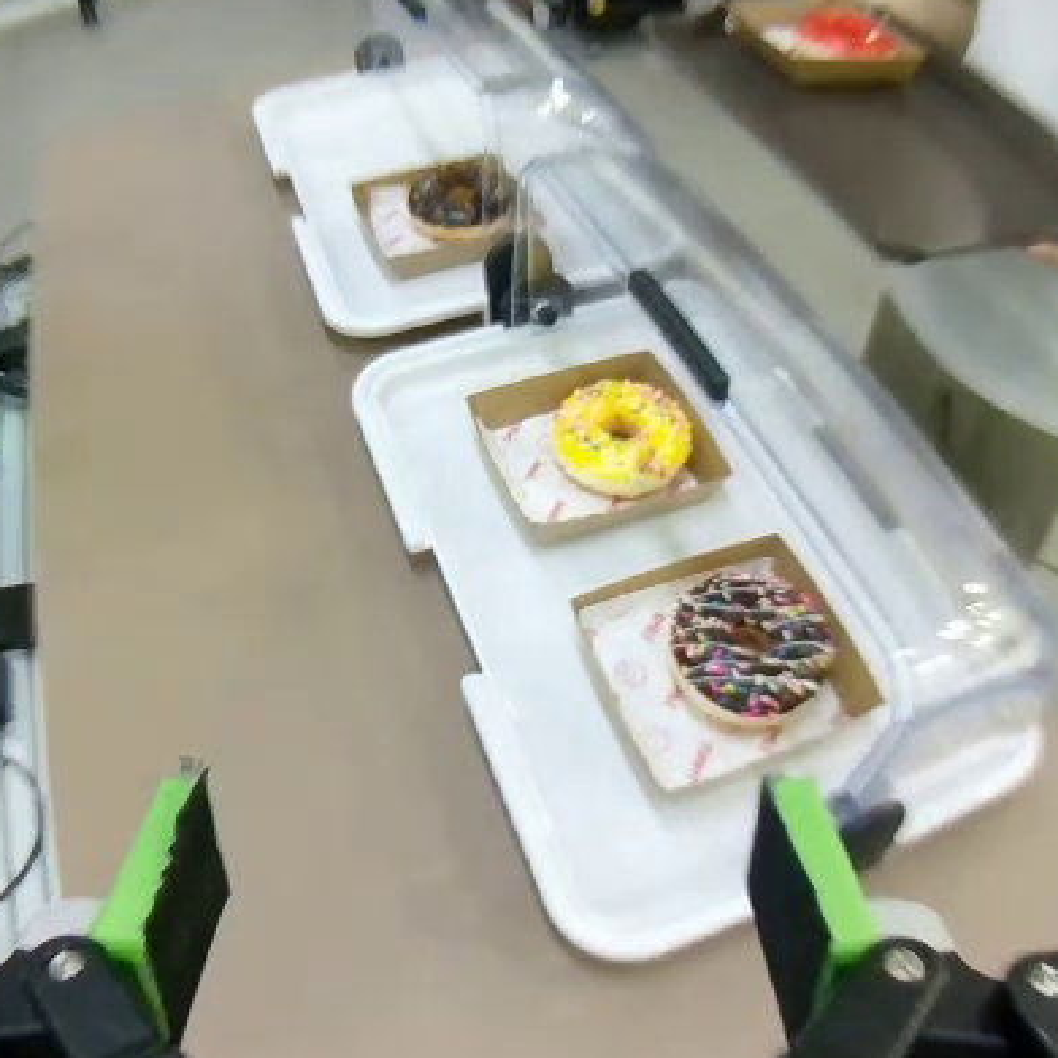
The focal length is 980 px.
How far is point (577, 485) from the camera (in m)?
0.639
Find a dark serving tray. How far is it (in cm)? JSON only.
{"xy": [934, 166], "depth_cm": 63.0}
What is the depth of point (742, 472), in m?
0.638
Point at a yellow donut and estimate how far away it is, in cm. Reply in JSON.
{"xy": [621, 437], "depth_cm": 65.5}
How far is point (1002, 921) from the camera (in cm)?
44.8
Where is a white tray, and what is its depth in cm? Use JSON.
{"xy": [639, 869], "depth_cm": 48.3}
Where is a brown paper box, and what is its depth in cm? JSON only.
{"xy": [537, 396], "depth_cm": 68.6}
